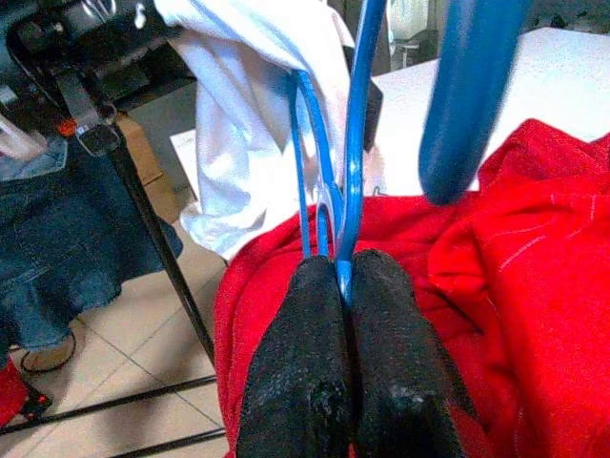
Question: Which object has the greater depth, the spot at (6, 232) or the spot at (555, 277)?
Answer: the spot at (6, 232)

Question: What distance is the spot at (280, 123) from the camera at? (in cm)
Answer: 25.4 cm

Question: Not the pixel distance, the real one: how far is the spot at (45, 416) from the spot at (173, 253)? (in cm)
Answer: 71.0 cm

